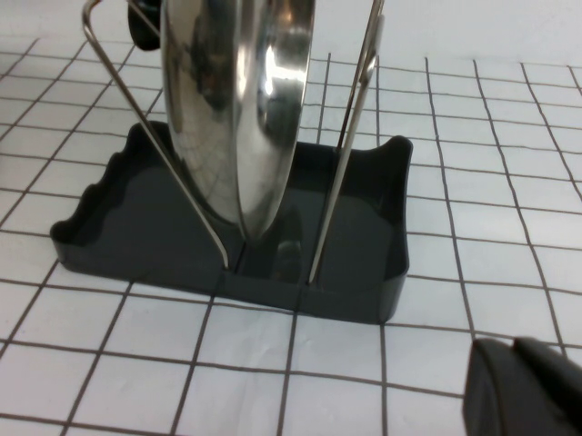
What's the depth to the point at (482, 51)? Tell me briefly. 59.5 cm.
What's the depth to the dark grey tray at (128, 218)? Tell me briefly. 38.1 cm.
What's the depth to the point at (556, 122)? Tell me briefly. 51.8 cm.
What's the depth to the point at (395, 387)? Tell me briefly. 30.0 cm.
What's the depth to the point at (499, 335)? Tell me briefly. 33.4 cm.
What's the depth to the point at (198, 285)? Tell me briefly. 33.1 cm.
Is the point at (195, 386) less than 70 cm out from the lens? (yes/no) Yes
